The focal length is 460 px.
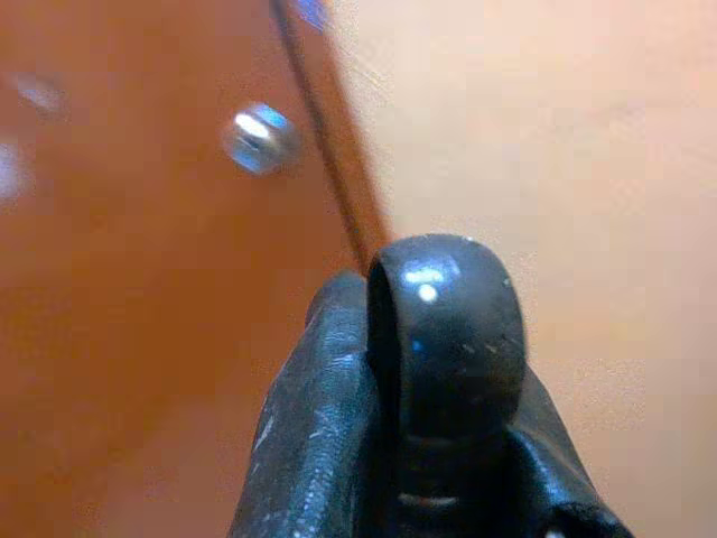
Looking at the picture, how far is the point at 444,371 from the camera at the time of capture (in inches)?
2.20

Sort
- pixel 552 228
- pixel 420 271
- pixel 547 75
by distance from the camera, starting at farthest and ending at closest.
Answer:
pixel 552 228 > pixel 547 75 > pixel 420 271

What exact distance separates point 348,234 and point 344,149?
9.1 cm

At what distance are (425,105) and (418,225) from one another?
12.0cm

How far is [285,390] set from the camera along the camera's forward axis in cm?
6.4

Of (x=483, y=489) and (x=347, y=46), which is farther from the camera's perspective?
(x=347, y=46)

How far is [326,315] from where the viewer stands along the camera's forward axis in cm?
7.4

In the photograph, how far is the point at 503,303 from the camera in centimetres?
6.0

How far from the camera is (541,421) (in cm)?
6.2

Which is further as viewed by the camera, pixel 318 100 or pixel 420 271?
pixel 318 100

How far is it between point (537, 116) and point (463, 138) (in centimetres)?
6.9

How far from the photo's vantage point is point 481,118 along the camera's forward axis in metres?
0.42

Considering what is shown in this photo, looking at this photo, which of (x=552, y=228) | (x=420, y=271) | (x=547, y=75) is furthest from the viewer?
(x=552, y=228)

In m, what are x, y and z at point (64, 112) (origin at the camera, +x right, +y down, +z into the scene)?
(-0.296, -0.149, 0.450)

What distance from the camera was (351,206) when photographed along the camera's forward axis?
47.4 cm

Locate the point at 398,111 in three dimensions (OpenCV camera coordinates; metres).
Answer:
(0.036, -0.142, 0.428)

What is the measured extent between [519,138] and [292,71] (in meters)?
0.22

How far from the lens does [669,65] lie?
390 millimetres

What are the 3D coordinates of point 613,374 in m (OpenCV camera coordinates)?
(0.300, 0.134, 0.537)

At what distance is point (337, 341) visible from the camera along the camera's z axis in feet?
0.22

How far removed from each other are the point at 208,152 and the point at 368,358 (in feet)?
1.45

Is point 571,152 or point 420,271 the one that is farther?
point 571,152

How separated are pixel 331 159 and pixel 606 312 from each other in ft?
1.13
